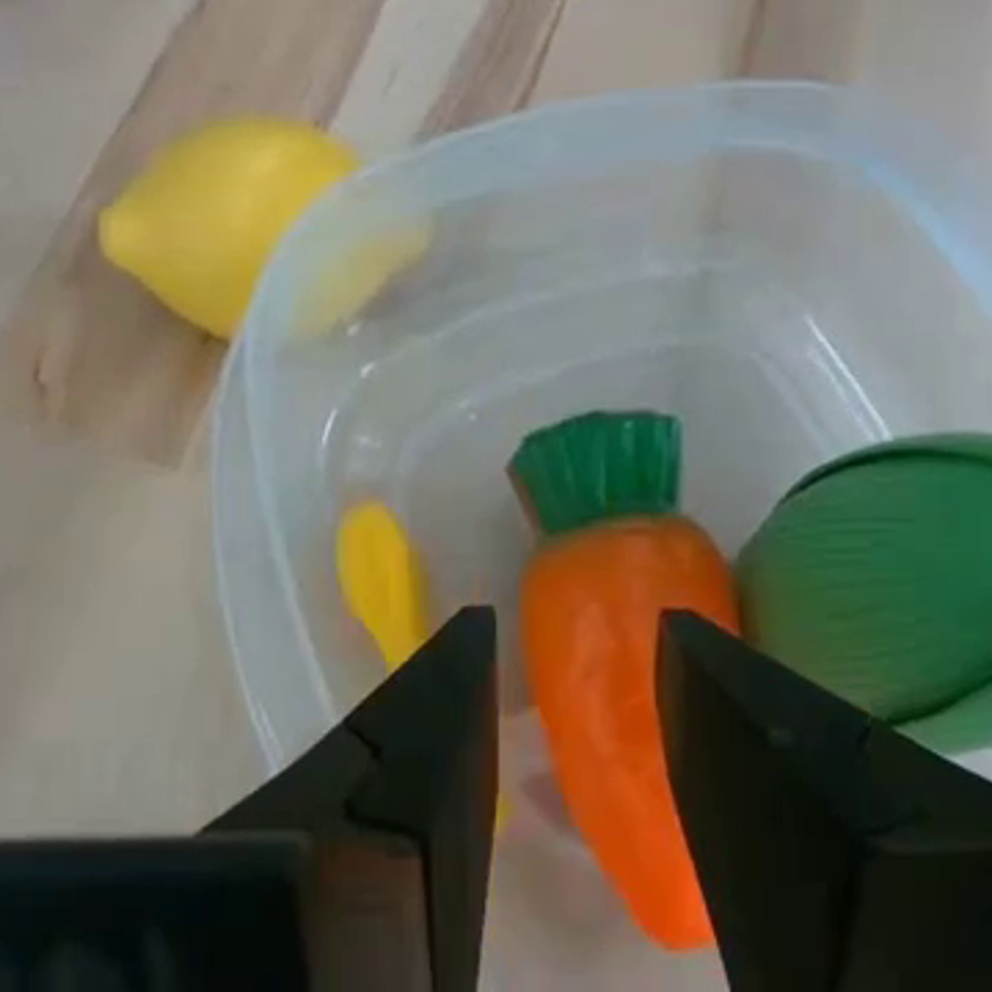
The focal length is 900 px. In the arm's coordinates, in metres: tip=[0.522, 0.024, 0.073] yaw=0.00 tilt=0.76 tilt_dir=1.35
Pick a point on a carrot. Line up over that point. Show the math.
Carrot: pixel (618, 687)
Going straight down, the gripper lands at: (488, 723)
Gap right in the picture ≈ 0.017 m
Gap up in the picture ≈ 0.002 m
Picture right, in the arm's axes = (cos(yaw), sin(yaw)) = (cos(0.00), sin(0.00)) = (1.000, 0.000)
Picture up, in the arm's axes = (-sin(yaw), cos(yaw)) = (0.000, 1.000)
Move = gap right × picture right + gap up × picture up = 0.017 × (1.000, 0.000) + 0.002 × (0.000, 1.000) = (0.017, 0.002) m
Goal = tip + move = (0.522, 0.024) + (0.017, 0.002) = (0.539, 0.026) m
Distance to move = √(0.017² + 0.002²) = 0.017 m
Lined up already (within 0.02 m)? 0.017 < 0.02, so yes
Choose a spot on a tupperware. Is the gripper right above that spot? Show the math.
Tupperware: pixel (742, 359)
Going straight down, the gripper lands at: (488, 723)
Gap right in the picture ≈ 0.061 m
Gap up in the picture ≈ 0.088 m
Picture right, in the arm's axes = (cos(yaw), sin(yaw)) = (cos(0.00), sin(0.00)) = (1.000, 0.000)
Picture up, in the arm's axes = (-sin(yaw), cos(yaw)) = (0.000, 1.000)
Move = gap right × picture right + gap up × picture up = 0.061 × (1.000, 0.000) + 0.088 × (0.000, 1.000) = (0.061, 0.088) m
Goal = tip + move = (0.522, 0.024) + (0.061, 0.088) = (0.583, 0.112) m
Distance to move = √(0.061² + 0.088²) = 0.107 m
Lined up (within 0.02 m)? 0.107 ≥ 0.02, so no
